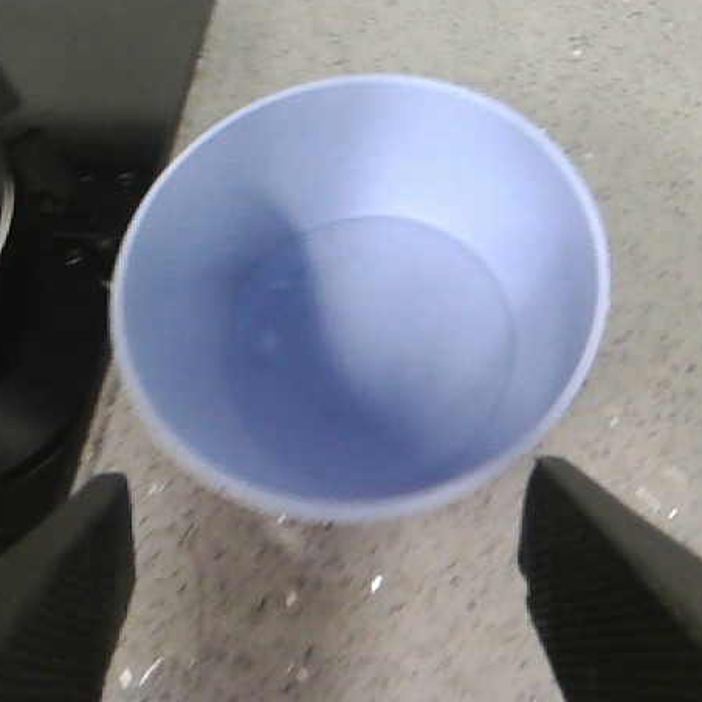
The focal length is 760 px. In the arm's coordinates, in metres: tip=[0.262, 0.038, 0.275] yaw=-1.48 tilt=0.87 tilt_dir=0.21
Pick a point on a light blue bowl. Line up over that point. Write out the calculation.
Light blue bowl: at (361, 292)
Going straight down, the gripper lands at: (406, 626)
Error right in the image: about -0.006 m
Error up in the image: about 0.117 m
Image right, in the arm's axes = (cos(yaw), sin(yaw)) = (cos(-1.48), sin(-1.48)) = (0.091, -0.996)
Image up, in the arm's axes = (-sin(yaw), cos(yaw)) = (0.996, 0.091)
Move = error right * image right + error up * image up = -0.006 * (0.091, -0.996) + 0.117 * (0.996, 0.091) = (0.116, 0.017) m
Target = tip + move = (0.262, 0.038) + (0.116, 0.017) = (0.378, 0.055) m
Length of the move = sqrt(0.116^2 + 0.017^2) = 0.117 m
Lined up before the move (within 0.02 m)? 0.117 >= 0.02, so no
